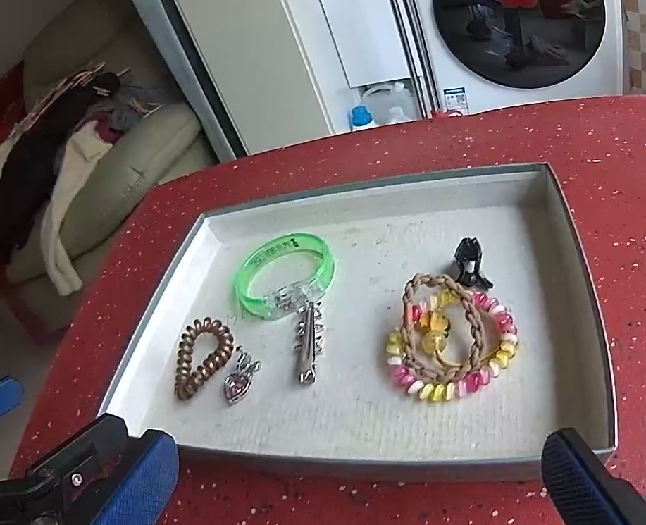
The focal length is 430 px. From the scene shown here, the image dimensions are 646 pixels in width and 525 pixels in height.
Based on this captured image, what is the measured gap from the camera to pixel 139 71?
124.1 cm

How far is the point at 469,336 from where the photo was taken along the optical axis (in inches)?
9.11

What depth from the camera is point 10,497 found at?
99 mm

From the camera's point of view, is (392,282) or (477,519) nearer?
(477,519)

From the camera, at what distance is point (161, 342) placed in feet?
1.002

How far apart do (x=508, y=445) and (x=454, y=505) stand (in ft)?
0.130

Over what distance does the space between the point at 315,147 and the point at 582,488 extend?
440 millimetres

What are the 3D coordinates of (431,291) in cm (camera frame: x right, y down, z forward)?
(6.6, 1.7, 26.0)

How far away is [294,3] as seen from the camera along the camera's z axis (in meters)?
0.909

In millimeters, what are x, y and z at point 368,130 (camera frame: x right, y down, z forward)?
(48, -146, 463)

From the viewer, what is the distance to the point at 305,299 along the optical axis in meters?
0.288

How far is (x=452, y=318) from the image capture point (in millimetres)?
242

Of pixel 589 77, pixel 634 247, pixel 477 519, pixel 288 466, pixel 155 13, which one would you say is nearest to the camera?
pixel 477 519

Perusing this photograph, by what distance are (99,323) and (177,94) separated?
3.388 ft

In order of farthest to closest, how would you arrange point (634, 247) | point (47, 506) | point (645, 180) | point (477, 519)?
point (645, 180) > point (634, 247) > point (477, 519) > point (47, 506)

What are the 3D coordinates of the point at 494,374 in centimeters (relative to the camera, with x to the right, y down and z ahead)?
(8.6, 5.5, 20.1)

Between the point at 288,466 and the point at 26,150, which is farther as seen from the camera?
the point at 26,150

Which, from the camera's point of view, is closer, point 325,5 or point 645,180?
point 645,180

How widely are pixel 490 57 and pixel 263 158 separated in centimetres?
92.1

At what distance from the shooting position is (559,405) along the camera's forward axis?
0.183m

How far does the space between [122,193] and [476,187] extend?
82.9 centimetres

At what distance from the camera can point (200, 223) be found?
14.56 inches

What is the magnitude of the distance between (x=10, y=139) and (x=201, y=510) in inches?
49.08
